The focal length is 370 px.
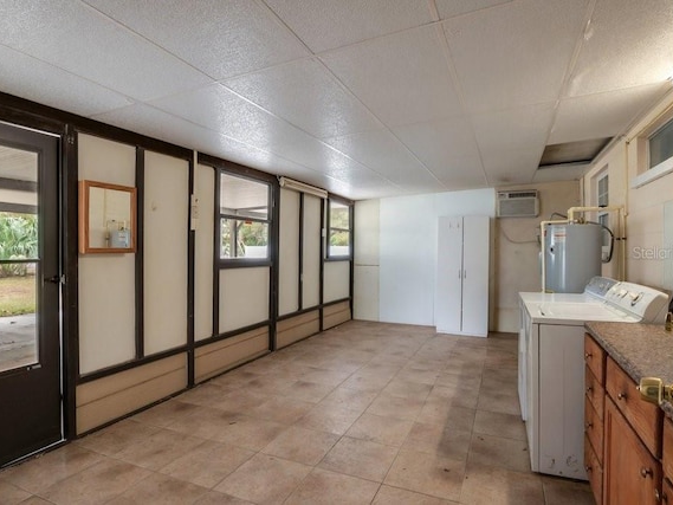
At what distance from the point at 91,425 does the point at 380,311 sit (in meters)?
5.11

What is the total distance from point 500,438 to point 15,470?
326cm

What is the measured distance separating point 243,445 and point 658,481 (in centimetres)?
229

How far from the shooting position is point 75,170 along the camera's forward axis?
2.61 meters

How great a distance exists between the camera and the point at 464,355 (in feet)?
15.9

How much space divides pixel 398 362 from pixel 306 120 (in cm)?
310

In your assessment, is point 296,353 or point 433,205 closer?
point 296,353

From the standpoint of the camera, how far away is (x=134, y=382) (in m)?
3.04

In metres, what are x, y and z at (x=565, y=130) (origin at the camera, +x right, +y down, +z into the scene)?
(1.94, -1.03, 3.18)

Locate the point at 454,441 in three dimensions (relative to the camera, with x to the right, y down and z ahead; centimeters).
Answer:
(85, 137, 270)

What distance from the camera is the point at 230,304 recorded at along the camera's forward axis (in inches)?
165

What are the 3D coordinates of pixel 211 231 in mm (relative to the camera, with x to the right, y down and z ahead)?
(-1351, -229, 3907)

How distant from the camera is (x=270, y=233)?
489 cm

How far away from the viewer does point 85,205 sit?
2.62 metres

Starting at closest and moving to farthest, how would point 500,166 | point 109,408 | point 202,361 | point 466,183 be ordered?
1. point 109,408
2. point 202,361
3. point 500,166
4. point 466,183

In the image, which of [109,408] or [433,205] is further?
[433,205]

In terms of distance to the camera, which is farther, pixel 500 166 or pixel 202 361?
pixel 500 166

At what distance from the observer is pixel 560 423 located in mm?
2267

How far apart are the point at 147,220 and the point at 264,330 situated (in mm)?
2174

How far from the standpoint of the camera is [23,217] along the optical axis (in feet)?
7.83

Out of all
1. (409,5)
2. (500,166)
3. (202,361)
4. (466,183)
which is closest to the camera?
(409,5)

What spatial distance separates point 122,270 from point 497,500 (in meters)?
3.06

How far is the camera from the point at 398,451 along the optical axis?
256 cm
